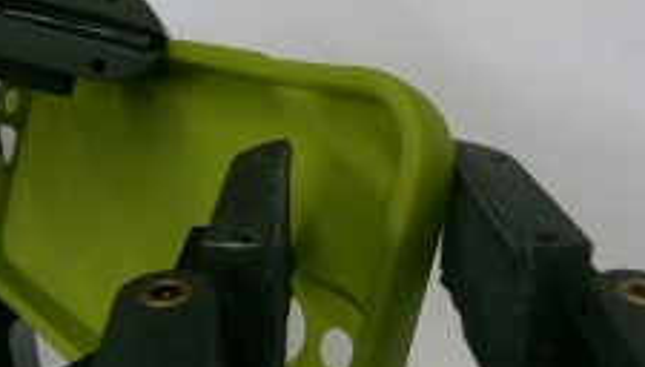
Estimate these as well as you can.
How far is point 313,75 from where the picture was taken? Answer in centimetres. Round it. 12 centimetres
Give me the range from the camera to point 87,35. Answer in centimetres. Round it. 13 centimetres
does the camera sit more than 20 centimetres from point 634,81 Yes
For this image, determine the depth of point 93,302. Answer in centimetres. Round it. 21 centimetres
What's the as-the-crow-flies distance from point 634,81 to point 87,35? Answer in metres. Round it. 0.21 metres
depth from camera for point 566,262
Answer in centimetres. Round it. 7 centimetres
